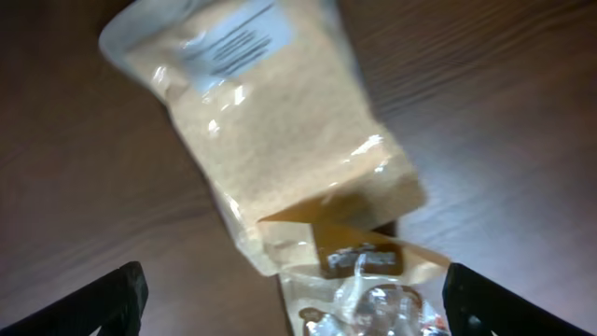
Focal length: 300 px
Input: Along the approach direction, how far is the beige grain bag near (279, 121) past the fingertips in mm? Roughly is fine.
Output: 138 mm.
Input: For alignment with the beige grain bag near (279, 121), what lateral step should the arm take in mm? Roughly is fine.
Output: 13 mm left.
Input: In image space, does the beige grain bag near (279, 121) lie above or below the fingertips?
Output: Above.
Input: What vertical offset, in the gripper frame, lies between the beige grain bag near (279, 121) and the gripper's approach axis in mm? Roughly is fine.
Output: 11 mm up.
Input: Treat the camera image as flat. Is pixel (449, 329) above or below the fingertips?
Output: Below.
